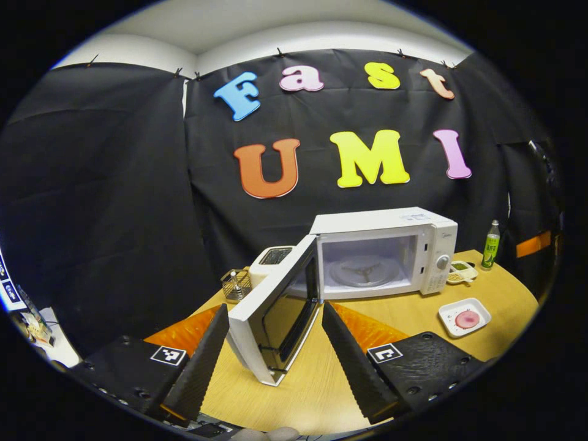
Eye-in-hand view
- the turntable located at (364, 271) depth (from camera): 22.8 inches
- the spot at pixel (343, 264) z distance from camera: 25.4 inches
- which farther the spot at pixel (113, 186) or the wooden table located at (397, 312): the spot at pixel (113, 186)
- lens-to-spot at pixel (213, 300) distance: 22.1 inches
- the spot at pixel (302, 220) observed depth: 33.1 inches
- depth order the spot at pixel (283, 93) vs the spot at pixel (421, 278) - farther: the spot at pixel (283, 93)
